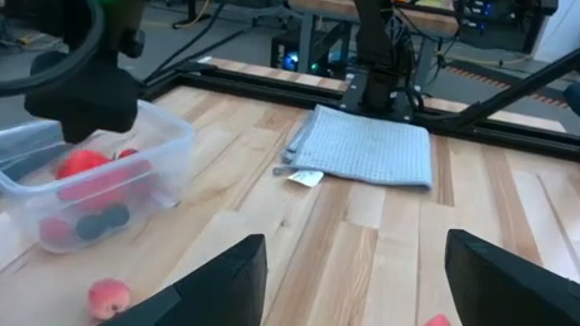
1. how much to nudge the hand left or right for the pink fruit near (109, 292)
17.0 cm to the left
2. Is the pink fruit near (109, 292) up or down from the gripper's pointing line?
down
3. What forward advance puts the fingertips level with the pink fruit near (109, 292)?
16.6 cm
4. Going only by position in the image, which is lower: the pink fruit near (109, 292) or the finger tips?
the pink fruit near (109, 292)
